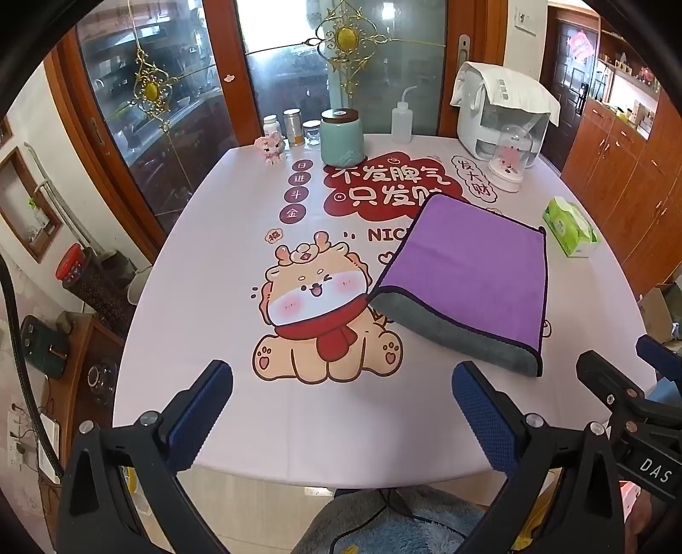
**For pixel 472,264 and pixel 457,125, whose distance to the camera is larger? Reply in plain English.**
Pixel 457,125, it's more distant.

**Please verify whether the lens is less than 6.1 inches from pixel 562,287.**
no

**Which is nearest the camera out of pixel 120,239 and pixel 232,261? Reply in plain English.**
Pixel 232,261 is nearer the lens.

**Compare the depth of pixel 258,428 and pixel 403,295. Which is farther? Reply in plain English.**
The farther one is pixel 403,295.

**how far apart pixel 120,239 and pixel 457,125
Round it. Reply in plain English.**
Close to 65 inches.

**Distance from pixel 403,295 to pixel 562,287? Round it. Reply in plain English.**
14 inches or so.

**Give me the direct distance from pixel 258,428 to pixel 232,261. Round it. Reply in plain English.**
approx 12 inches

